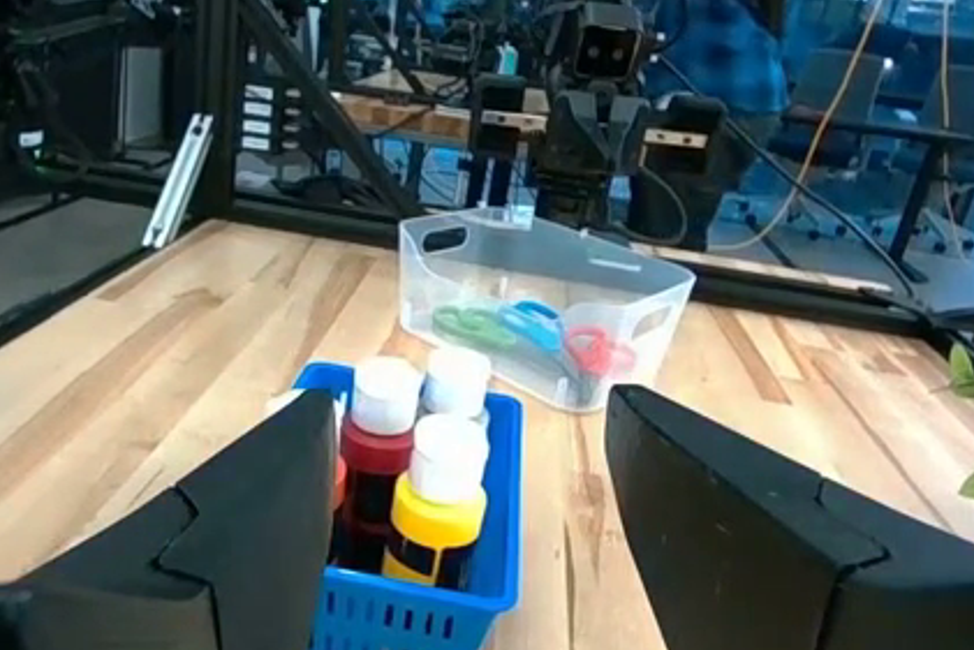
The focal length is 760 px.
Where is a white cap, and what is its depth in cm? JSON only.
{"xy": [387, 378], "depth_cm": 30.0}
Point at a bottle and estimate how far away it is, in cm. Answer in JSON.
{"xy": [438, 510], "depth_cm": 26.4}
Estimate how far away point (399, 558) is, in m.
0.275
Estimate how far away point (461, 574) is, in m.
0.276
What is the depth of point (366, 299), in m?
0.644
